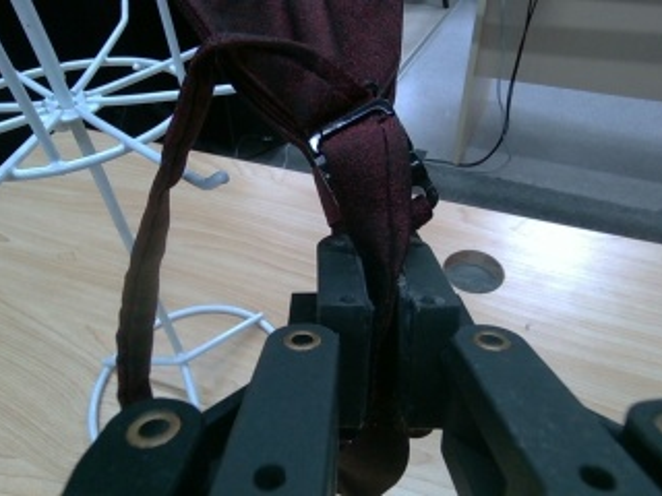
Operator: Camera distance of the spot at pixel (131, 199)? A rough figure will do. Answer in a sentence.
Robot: The spot at pixel (131, 199) sits about 472 millimeters away.
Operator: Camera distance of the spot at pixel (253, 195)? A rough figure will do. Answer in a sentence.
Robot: The spot at pixel (253, 195) sits about 466 millimeters away.
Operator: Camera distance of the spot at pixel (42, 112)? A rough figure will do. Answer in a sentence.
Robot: The spot at pixel (42, 112) sits about 173 millimeters away.
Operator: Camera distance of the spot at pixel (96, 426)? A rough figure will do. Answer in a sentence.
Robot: The spot at pixel (96, 426) sits about 289 millimeters away.
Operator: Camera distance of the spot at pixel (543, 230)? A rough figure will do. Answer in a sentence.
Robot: The spot at pixel (543, 230) sits about 404 millimeters away.
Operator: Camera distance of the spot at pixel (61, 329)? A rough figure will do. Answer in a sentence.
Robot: The spot at pixel (61, 329) sits about 353 millimeters away.
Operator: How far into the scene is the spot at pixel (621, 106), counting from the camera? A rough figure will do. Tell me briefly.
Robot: Around 1870 millimeters.
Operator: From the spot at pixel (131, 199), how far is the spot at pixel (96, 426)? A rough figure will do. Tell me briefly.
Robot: Estimated: 254 millimeters.
